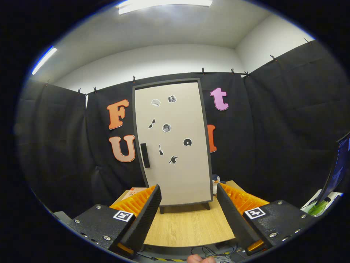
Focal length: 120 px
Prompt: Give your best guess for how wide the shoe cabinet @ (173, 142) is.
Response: Roughly 350 millimeters.

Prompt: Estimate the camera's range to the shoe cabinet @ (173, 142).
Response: Roughly 591 millimeters.

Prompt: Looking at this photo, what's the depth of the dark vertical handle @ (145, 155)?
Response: Roughly 570 millimeters.

